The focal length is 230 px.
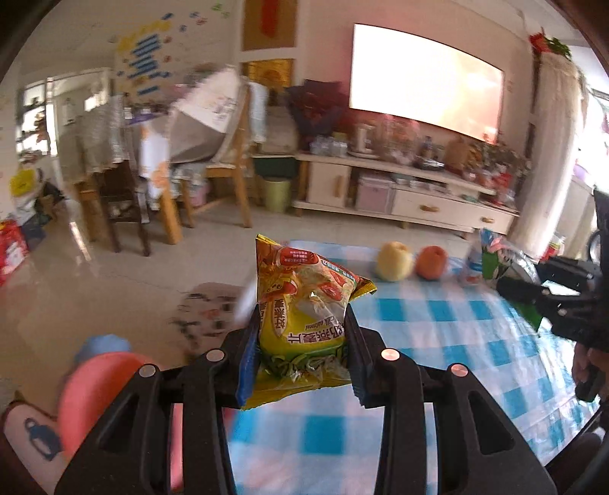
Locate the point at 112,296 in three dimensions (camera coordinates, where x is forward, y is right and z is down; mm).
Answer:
(912, -1033, 235)

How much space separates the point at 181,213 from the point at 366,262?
1426mm

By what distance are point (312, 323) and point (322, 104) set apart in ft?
4.962

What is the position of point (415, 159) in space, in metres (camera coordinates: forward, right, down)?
(1.353, 0.733, -0.620)

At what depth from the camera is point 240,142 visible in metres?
1.167

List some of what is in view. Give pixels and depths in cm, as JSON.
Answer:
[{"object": "yellow packet", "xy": [304, 304], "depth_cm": 10.3}]

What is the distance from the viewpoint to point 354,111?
4.506 ft

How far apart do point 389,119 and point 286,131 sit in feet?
2.221

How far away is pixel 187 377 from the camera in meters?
0.061

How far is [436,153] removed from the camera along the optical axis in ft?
4.687

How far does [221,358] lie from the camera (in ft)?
0.241

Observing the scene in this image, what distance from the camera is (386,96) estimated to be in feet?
4.170

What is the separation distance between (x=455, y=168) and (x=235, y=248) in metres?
1.616

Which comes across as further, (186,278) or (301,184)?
(301,184)

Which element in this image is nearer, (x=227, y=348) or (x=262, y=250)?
(x=227, y=348)

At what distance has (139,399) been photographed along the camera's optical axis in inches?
1.87

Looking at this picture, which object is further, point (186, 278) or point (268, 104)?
point (268, 104)

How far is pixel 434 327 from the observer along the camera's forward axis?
0.363 m
